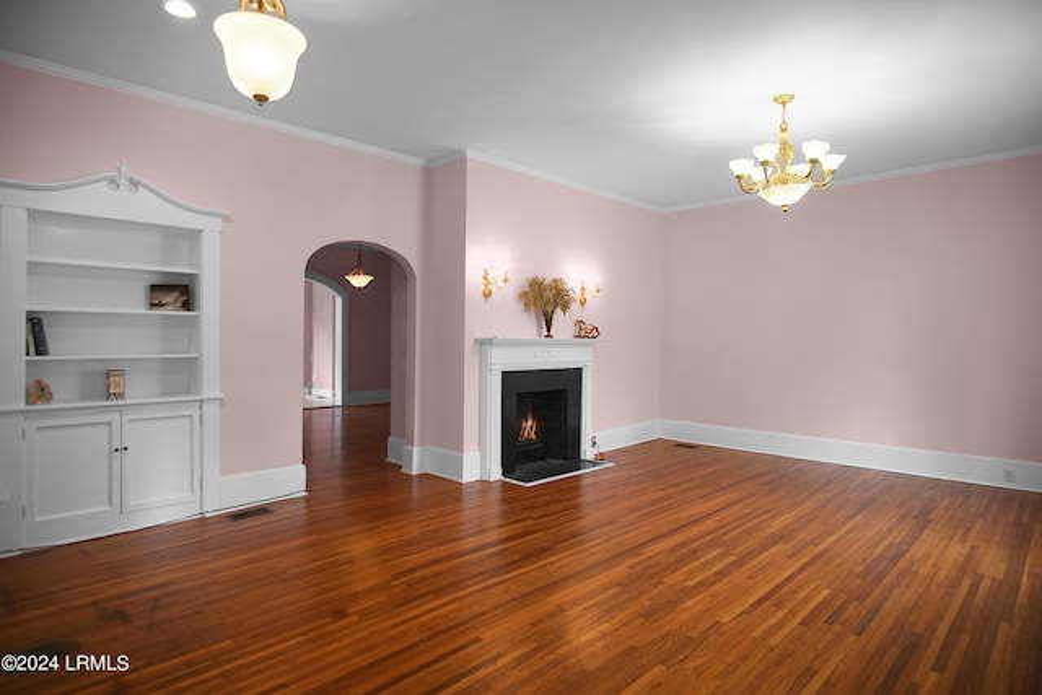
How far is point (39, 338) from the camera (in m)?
3.773
